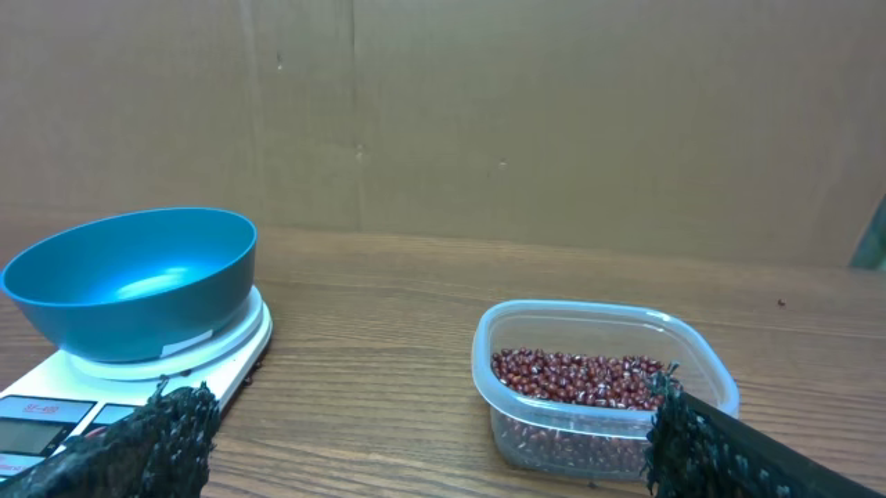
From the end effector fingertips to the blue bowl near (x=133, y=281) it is 41 cm.
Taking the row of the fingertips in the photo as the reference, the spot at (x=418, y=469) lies below it.
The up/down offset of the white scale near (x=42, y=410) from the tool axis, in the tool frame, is 16 cm down.
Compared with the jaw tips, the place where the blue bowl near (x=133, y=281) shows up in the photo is higher.
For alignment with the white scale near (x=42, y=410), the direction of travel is left.
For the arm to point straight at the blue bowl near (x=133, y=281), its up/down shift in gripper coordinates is 12 cm down.
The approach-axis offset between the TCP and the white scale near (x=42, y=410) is 16 cm.
